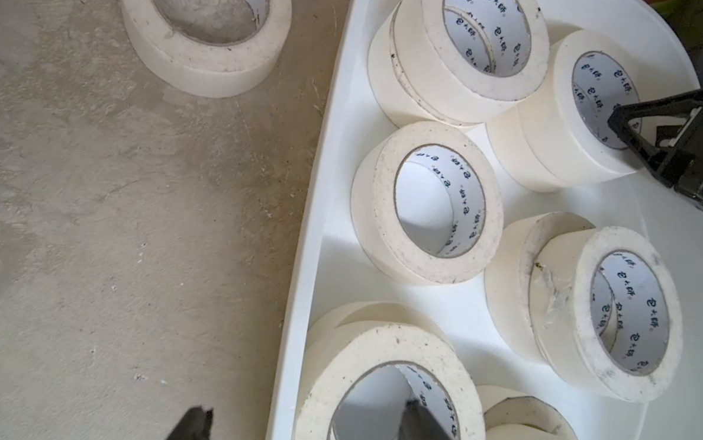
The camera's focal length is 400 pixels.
- which farther the art tape at <382, 214> vs point <473, 174>: Point <473, 174>.
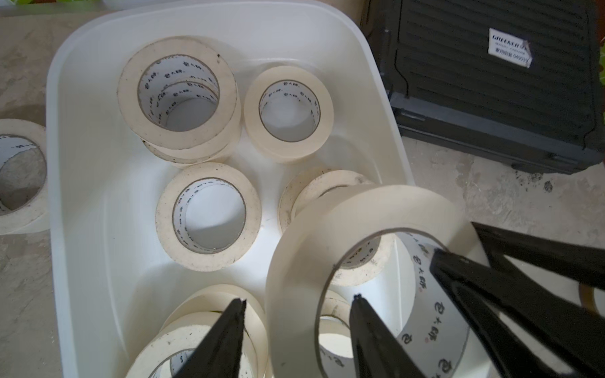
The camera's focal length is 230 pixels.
- which farther the storage box at <83, 202> vs the black case at <487, 91>: The black case.
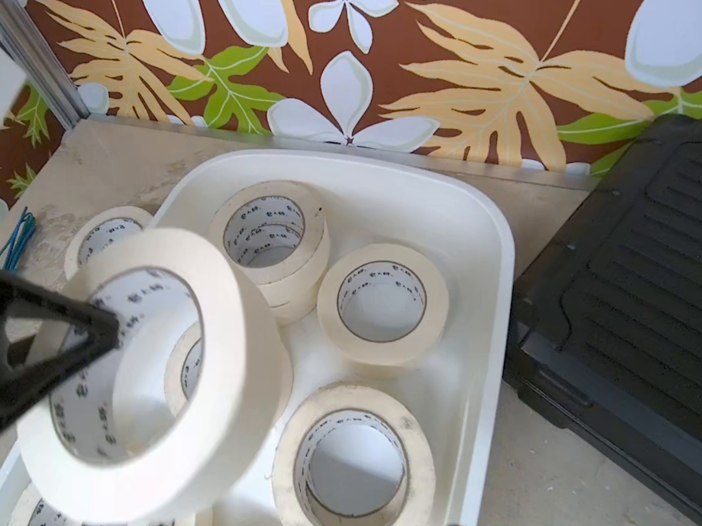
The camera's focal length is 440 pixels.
- which farther the held roll at <223, 401> vs point <231, 239>: Point <231, 239>.
